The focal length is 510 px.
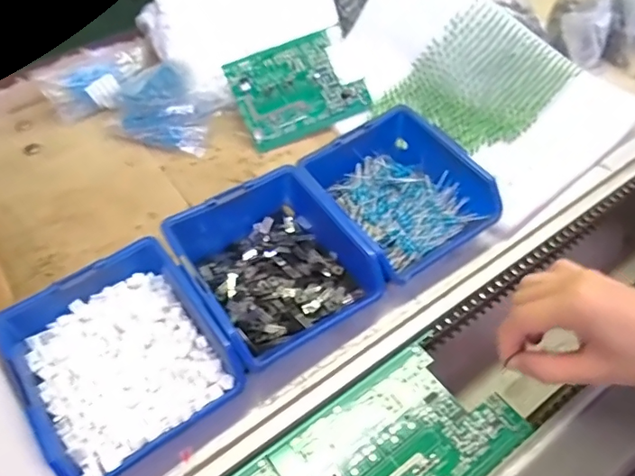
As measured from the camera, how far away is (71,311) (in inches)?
14.06

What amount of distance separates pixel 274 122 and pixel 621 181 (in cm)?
33.3

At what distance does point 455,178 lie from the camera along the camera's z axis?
1.395ft

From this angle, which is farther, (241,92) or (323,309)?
(241,92)

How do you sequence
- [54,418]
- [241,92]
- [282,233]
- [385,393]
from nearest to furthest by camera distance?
[54,418] < [385,393] < [282,233] < [241,92]

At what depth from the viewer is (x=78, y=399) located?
12.72 inches

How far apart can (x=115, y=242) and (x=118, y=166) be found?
0.09m

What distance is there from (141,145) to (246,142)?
0.10 m

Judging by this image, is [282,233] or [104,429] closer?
[104,429]

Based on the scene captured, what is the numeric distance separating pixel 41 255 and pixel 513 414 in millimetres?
394

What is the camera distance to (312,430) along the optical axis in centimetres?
34.4

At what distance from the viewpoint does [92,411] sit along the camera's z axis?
12.60 inches

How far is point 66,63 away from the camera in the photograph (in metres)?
0.53

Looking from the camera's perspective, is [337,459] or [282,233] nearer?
[337,459]

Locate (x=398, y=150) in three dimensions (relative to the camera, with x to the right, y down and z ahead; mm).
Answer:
(73, -80, 465)

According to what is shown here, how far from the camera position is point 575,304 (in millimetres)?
297

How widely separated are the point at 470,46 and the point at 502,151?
0.396 feet

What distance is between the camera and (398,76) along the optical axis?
1.803 feet

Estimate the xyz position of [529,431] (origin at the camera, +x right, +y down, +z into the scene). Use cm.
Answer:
(13.8, 12.6, 33.4)

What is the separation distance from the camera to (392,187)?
0.44 meters

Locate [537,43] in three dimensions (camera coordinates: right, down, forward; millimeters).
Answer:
(220, -195, 513)

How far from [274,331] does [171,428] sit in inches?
3.70

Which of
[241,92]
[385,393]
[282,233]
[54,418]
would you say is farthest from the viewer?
[241,92]
